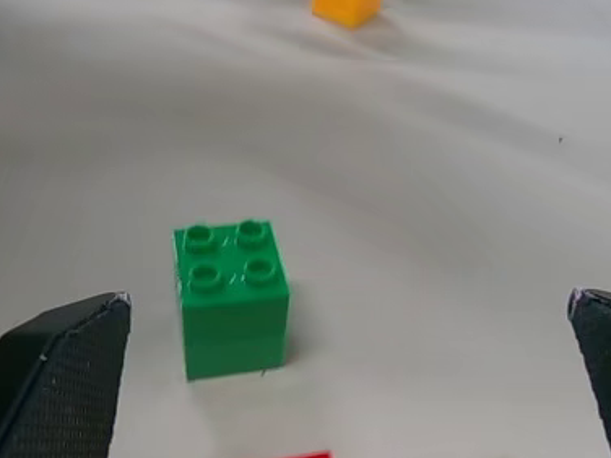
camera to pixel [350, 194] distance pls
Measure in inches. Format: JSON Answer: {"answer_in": 9.9}
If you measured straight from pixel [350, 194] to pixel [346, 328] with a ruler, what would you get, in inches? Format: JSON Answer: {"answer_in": 2.5}
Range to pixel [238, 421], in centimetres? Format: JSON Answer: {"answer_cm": 18.0}
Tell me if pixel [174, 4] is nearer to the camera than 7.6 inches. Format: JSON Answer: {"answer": false}
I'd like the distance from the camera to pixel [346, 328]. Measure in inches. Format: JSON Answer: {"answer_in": 8.2}
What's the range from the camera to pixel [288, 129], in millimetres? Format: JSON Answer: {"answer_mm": 280}
